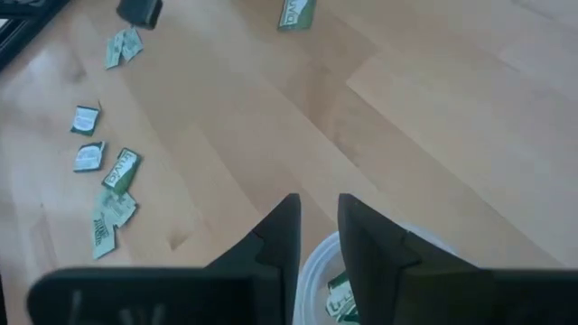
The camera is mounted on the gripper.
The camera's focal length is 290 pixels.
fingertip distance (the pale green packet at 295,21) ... 27cm
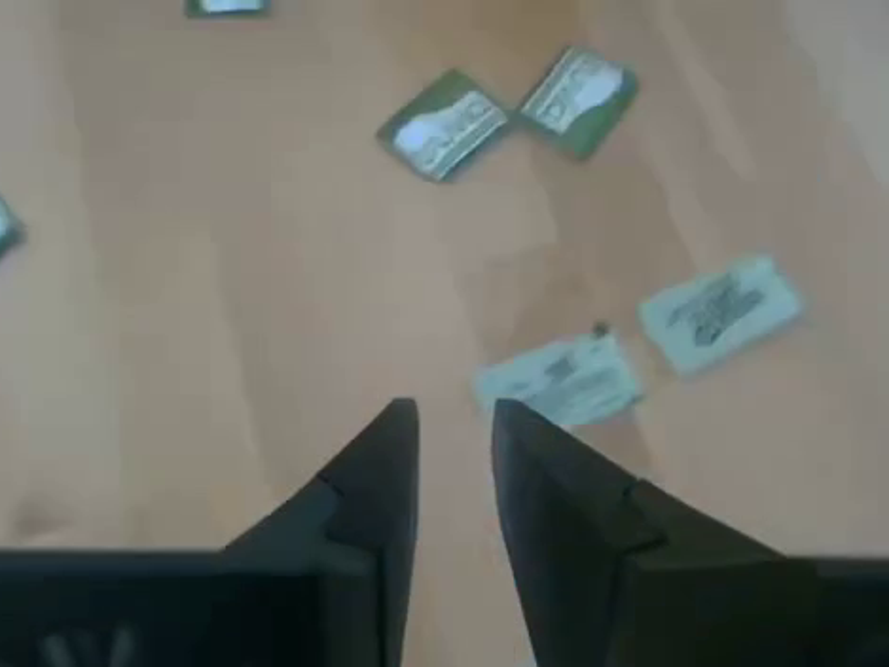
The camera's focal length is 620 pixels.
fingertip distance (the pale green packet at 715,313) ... 18cm
